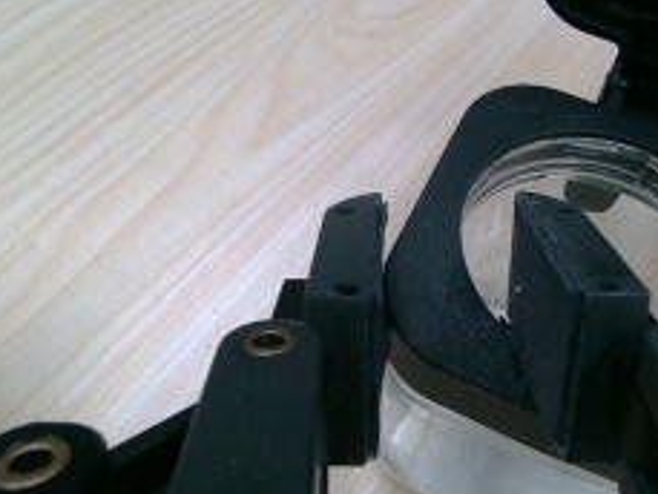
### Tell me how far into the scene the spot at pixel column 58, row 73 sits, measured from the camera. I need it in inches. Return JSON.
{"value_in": 10.3}

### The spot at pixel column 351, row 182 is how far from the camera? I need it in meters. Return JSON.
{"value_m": 0.228}

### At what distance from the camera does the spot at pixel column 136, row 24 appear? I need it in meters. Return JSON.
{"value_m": 0.279}

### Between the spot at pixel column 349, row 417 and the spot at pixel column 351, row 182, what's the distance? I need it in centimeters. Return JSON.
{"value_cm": 15.3}

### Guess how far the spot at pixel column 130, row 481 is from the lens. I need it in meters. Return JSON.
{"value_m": 0.066}

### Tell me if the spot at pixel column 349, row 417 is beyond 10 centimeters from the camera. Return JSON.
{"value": false}

